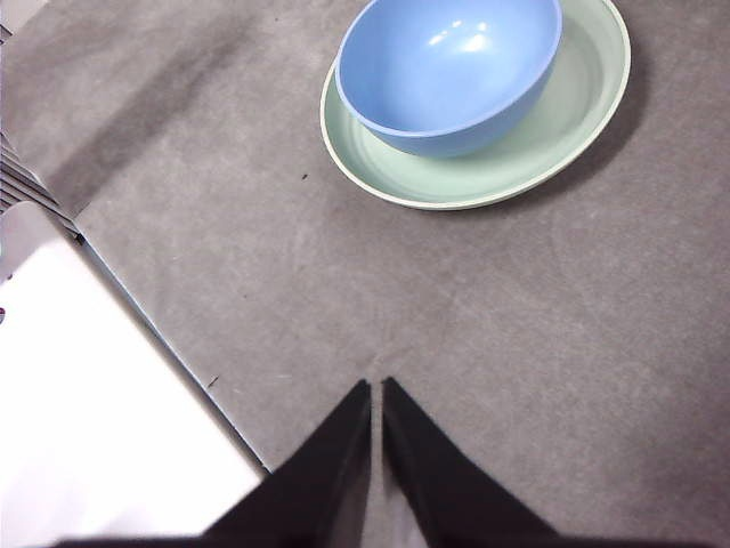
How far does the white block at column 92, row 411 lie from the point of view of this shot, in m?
0.351
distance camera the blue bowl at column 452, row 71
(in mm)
367
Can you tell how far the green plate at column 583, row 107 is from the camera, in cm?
31.5
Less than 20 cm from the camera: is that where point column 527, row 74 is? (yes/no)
No.
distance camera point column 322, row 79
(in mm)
415
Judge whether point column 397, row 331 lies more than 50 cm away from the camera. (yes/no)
No.
